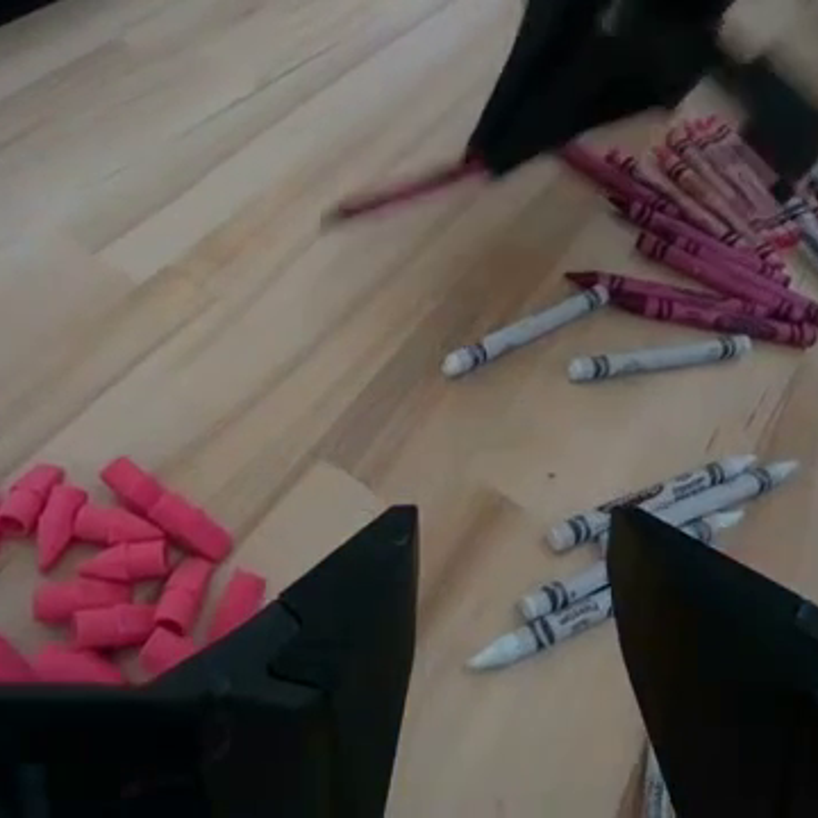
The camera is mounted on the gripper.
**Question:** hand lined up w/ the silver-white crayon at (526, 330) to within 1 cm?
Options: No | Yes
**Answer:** No

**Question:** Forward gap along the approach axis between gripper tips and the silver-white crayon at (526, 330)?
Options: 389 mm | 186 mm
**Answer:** 186 mm

